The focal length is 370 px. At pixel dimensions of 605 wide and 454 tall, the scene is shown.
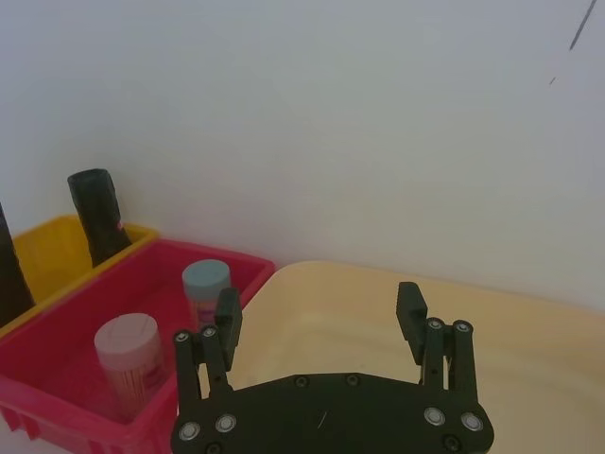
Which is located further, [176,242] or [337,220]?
[176,242]

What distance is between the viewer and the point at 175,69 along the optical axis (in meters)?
0.408

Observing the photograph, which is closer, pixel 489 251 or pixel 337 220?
pixel 489 251

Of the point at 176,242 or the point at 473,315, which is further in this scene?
the point at 176,242

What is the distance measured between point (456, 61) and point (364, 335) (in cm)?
29.2

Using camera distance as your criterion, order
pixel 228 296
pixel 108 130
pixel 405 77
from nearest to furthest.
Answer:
pixel 228 296, pixel 405 77, pixel 108 130

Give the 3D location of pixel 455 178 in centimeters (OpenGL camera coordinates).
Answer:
(14.4, 4.6, -35.3)

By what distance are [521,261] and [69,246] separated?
58.0cm

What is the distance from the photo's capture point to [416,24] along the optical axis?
1.007 feet

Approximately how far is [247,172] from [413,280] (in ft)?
0.737

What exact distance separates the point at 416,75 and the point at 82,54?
386 mm

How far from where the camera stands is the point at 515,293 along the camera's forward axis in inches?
15.04

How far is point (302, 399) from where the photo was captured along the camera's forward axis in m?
0.109

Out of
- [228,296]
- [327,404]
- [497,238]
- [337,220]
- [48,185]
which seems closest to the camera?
[327,404]

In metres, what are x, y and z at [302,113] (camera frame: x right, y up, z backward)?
(-0.001, 0.116, -0.381)

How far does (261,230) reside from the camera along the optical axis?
0.468m

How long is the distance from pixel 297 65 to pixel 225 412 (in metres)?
0.331

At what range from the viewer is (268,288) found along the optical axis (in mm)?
385

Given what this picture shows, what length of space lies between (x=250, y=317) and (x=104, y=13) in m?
0.368

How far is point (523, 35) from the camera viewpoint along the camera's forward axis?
28.4 centimetres

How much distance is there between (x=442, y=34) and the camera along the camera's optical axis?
30.3 centimetres

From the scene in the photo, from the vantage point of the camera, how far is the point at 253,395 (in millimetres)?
111

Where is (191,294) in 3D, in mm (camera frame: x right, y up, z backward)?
(-115, -69, -378)
